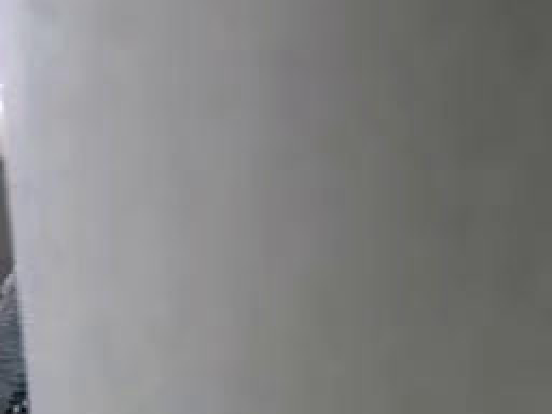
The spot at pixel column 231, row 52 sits 46 millimetres from the camera.
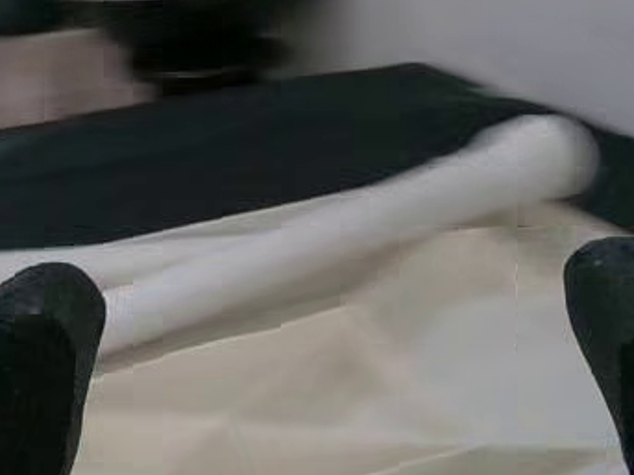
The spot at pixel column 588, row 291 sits 96 millimetres from the camera.
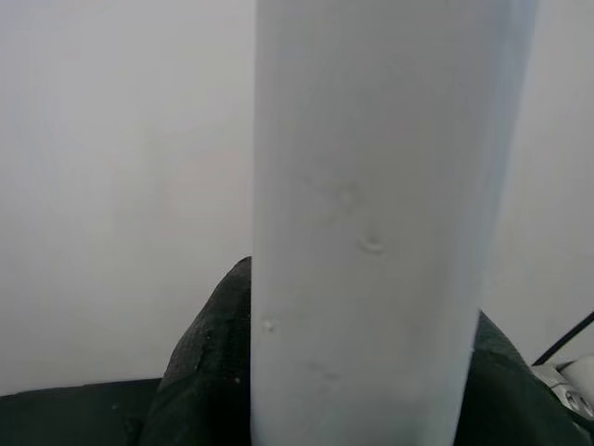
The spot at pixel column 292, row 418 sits 61 millimetres from the camera.
